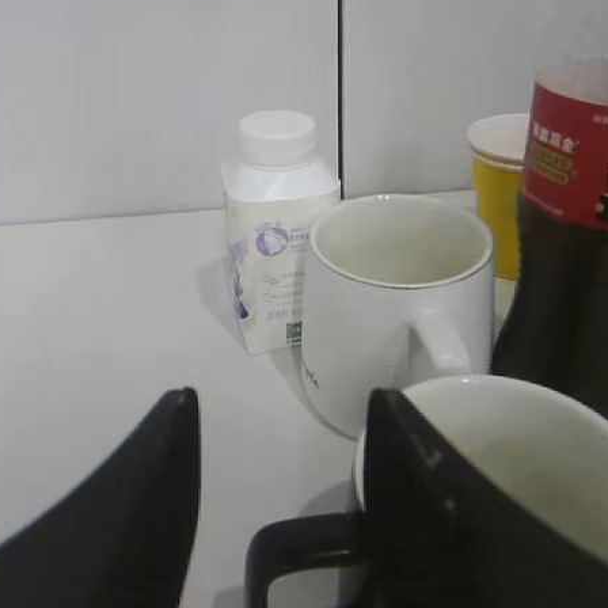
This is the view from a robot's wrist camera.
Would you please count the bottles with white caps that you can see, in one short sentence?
There is one bottle with a white cap.
After a 7 inches push forward along its pointing axis, is the end effector still shy of the cup at pixel 529,479?
no
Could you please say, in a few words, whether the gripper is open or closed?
The gripper is open.
How far do I need to slide sideways to line up with the cup at pixel 529,479? Answer in inches.
3.2 inches right
wrist camera vertical offset from the tool axis to the cup at pixel 529,479
Answer in inches.
2.6 inches down
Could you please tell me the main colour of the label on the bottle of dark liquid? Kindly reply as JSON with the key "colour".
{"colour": "red"}
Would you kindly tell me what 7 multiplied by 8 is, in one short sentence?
Seven multiplied by eight is 56.
